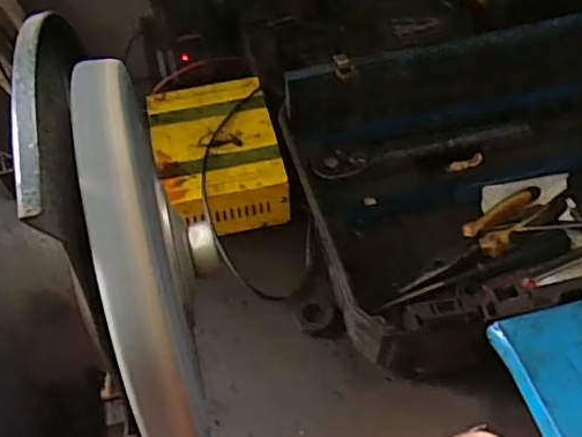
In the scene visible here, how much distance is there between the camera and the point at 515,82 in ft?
2.473

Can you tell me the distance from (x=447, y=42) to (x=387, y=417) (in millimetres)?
421

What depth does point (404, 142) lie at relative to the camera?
74.1cm

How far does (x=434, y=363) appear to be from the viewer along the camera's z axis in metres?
0.598

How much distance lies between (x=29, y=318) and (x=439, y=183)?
593 mm

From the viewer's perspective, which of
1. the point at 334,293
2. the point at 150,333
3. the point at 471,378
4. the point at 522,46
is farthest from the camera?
the point at 522,46

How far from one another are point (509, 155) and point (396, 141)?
13.1cm

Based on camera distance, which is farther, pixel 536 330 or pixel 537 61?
pixel 537 61

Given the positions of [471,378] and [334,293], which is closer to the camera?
[471,378]

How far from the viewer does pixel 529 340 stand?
0.552 metres

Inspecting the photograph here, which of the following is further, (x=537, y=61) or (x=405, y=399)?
(x=537, y=61)

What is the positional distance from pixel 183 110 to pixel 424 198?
0.292 m

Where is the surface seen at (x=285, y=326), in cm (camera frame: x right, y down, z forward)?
(-0.5, 11.0, 65.8)

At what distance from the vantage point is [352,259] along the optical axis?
0.693 m

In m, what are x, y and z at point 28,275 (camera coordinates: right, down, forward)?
(-0.083, 0.018, 0.200)

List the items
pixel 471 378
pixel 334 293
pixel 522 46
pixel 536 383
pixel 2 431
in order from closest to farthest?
1. pixel 2 431
2. pixel 536 383
3. pixel 471 378
4. pixel 334 293
5. pixel 522 46

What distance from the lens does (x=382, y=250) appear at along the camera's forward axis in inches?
27.92

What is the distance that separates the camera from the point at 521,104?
0.757 metres

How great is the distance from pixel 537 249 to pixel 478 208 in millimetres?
81

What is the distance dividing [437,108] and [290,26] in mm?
247

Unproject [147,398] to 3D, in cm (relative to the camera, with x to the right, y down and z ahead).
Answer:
(-3.7, 4.6, 16.5)

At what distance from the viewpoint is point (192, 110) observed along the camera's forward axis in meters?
0.747

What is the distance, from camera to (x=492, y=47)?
74.9 centimetres
